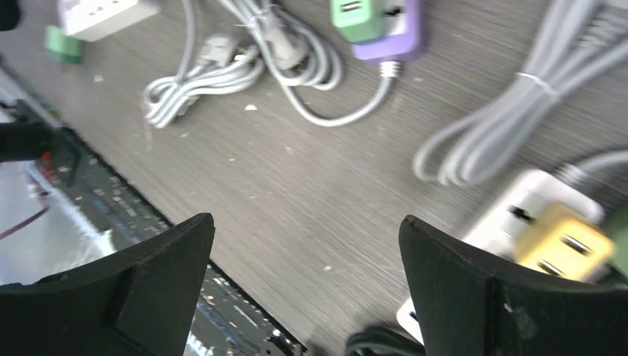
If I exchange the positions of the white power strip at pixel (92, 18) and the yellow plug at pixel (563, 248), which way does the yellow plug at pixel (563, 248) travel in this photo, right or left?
left
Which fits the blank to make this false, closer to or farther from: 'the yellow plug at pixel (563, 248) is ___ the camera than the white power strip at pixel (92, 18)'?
farther from
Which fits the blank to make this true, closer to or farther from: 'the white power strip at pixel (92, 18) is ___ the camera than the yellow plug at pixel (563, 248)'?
farther from
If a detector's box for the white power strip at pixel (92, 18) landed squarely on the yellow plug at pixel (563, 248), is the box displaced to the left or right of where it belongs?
right
